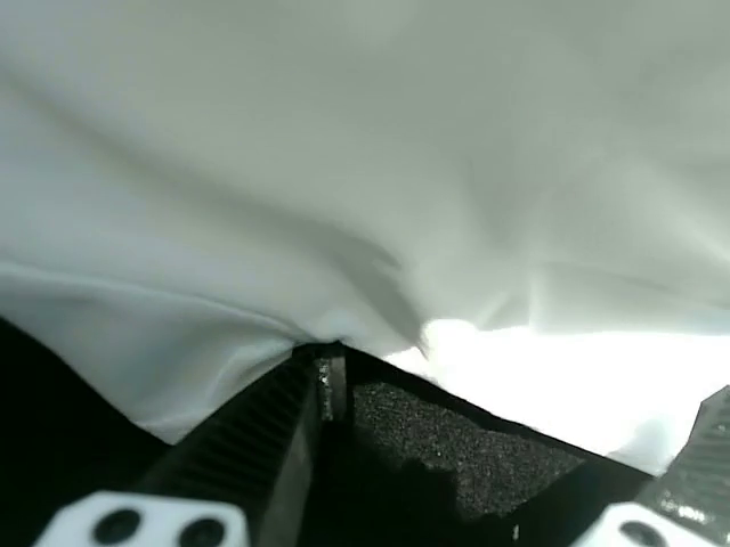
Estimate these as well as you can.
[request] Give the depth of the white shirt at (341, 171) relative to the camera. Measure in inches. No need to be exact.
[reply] ~6 inches.
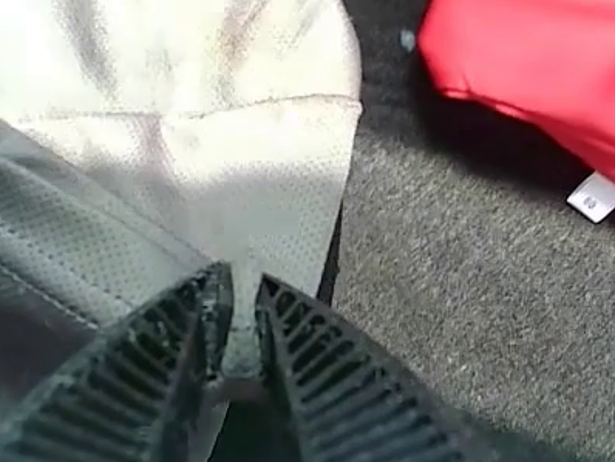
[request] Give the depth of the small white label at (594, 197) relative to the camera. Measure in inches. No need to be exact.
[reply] ~10 inches.
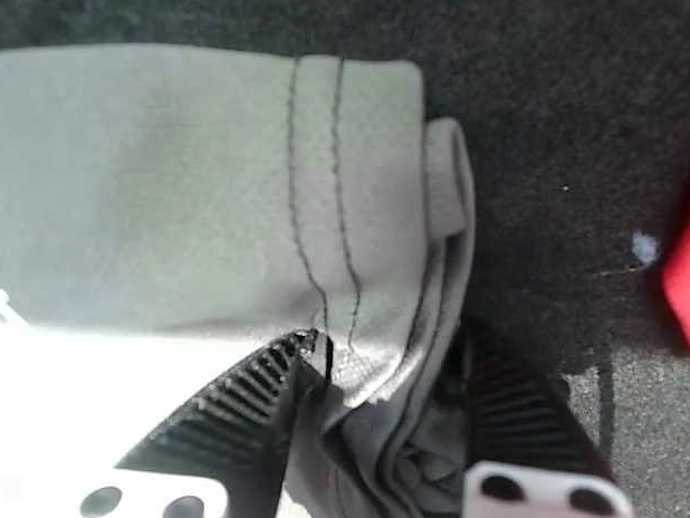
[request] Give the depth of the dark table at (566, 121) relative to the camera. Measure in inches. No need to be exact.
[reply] ~4 inches.
